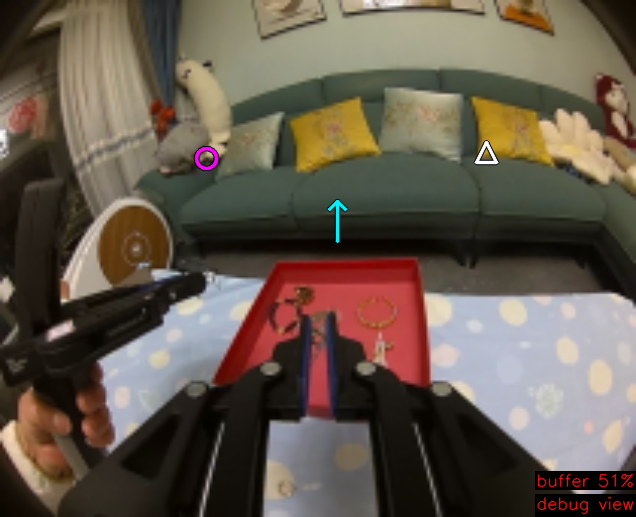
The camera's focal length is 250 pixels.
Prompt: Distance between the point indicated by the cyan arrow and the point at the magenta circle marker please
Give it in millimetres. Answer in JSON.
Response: {"result_mm": 1012}

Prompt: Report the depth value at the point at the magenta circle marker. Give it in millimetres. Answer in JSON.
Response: {"result_mm": 1348}

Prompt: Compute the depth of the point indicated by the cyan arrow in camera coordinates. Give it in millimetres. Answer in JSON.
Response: {"result_mm": 865}

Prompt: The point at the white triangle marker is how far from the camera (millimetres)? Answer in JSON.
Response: {"result_mm": 861}

